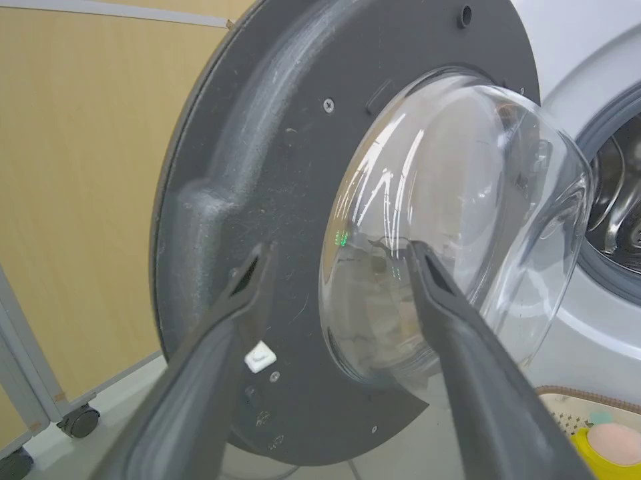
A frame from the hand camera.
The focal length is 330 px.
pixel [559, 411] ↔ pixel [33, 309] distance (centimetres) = 92.8
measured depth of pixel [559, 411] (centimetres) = 50.9
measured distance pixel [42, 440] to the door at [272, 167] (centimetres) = 87.3
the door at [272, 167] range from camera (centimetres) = 18.4
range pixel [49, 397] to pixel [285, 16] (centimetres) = 81.5
